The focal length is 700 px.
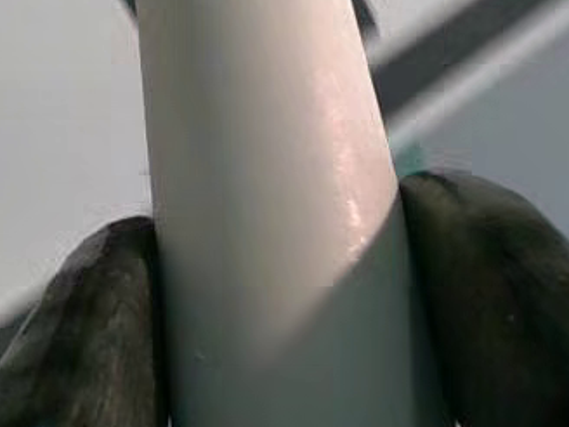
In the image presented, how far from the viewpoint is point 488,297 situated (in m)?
0.073

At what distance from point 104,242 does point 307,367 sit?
2.7cm

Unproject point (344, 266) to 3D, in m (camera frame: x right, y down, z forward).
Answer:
(0.007, 0.006, 0.082)

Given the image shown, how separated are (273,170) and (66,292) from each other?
0.091 ft

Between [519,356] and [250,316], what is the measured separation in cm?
2.8

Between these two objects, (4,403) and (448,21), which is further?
(448,21)

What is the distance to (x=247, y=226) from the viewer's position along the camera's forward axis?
83 mm

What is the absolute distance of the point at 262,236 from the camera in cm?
8.2

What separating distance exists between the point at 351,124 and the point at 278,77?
0.011 meters

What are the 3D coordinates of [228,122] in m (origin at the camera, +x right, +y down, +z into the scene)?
(-0.007, -0.011, 0.086)

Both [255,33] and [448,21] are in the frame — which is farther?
[448,21]

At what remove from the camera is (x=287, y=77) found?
0.287ft

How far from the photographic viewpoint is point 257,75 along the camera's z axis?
87 millimetres

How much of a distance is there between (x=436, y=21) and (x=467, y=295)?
2.003 ft

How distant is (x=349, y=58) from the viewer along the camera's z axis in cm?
9.3

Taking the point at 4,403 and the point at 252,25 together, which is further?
the point at 252,25

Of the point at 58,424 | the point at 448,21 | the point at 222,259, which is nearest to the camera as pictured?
the point at 58,424

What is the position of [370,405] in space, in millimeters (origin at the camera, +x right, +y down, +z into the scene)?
(9, 20, 79)

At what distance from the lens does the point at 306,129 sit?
86mm

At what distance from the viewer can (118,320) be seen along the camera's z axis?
0.235 ft

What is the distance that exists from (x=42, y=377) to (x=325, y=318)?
32 millimetres

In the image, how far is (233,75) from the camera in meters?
0.087

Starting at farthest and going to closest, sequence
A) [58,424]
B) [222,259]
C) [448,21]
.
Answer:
[448,21], [222,259], [58,424]
